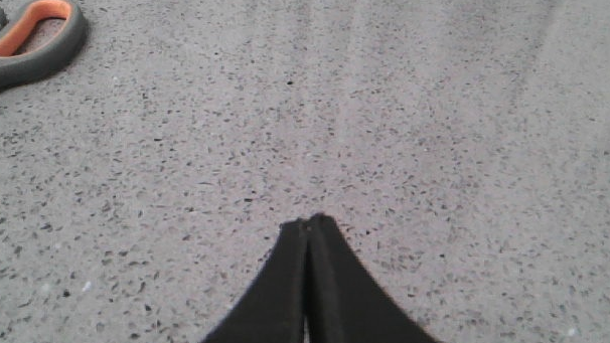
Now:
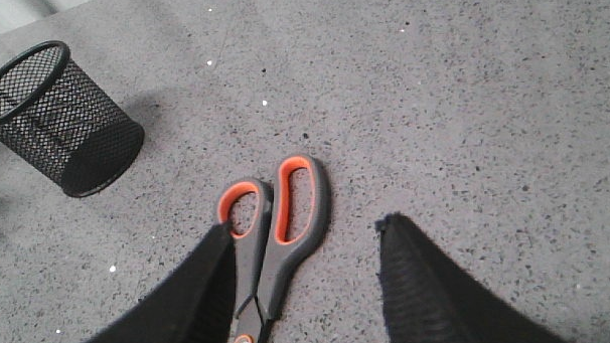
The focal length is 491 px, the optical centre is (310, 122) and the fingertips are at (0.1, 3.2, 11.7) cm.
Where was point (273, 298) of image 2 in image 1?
out of view
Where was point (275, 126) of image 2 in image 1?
out of view
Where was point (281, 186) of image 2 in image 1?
[23, 18]
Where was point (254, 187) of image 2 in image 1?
out of view
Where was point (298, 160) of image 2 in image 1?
[59, 4]
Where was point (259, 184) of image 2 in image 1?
out of view
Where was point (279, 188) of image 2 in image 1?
[20, 18]
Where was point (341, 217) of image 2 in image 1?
[85, 64]
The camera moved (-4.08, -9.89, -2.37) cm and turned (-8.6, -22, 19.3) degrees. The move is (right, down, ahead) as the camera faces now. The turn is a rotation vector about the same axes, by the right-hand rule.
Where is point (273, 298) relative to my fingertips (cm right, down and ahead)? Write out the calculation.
Match in image 1: out of view, so can't triangulate
Estimated depth ≈ 26.1 cm
Right of the camera = (x − centre x) × depth / focal length = (273 − 310) × 26.1 / 491 = -2.0 cm
Down from the camera = (y − centre y) × depth / focal length = (298 − 122) × 26.1 / 491 = 9.4 cm
Offset = (right, down, depth) − fingertips = (-2.0, 9.4, 26.1) − (0.1, 3.2, 11.7) = (-2.1, 6.2, 14.4) cm
Would the fingertips close on that exact spot? no
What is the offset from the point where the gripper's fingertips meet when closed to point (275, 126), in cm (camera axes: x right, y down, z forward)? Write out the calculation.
Match in image 1: out of view, so can't triangulate
Estimated depth ≈ 36.3 cm
Right of the camera = (x − centre x) × depth / focal length = (275 − 310) × 36.3 / 491 = -2.6 cm
Down from the camera = (y − centre y) × depth / focal length = (126 − 122) × 36.3 / 491 = 0.3 cm
Offset = (right, down, depth) − fingertips = (-2.6, 0.3, 36.3) − (0.1, 3.2, 11.7) = (-2.7, -2.9, 24.6) cm
Would the fingertips close on that exact spot? no
